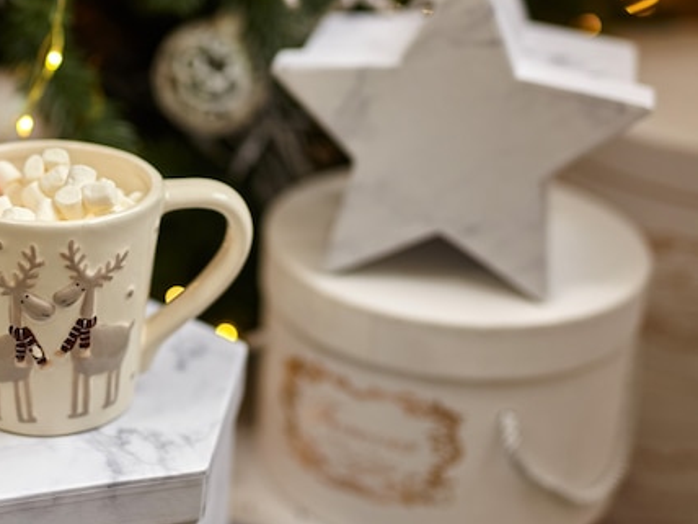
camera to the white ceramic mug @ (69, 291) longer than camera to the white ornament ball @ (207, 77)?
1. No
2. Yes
1. No

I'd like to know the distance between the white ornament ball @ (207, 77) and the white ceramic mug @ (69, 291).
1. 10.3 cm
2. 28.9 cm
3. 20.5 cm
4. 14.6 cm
2. 28.9 cm

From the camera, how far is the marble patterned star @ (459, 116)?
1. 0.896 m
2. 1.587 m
1. 0.896 m

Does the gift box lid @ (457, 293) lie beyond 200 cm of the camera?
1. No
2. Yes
1. No

